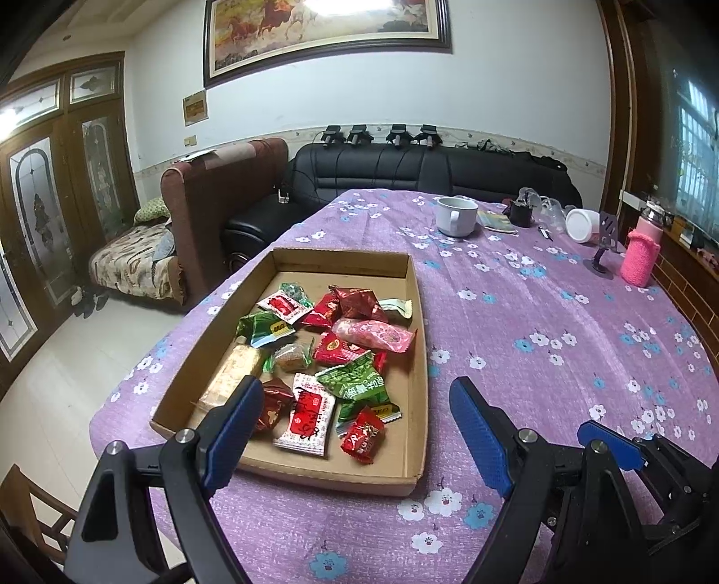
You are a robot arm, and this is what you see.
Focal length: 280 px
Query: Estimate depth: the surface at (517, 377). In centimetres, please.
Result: 24 centimetres.
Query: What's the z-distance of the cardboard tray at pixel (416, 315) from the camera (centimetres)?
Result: 28 centimetres.
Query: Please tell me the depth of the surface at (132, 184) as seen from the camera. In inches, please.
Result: 82 inches.
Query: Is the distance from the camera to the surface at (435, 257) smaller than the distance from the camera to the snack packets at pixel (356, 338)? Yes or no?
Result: No.
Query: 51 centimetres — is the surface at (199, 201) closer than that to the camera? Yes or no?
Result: No.
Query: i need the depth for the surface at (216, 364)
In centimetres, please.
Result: 25 centimetres.
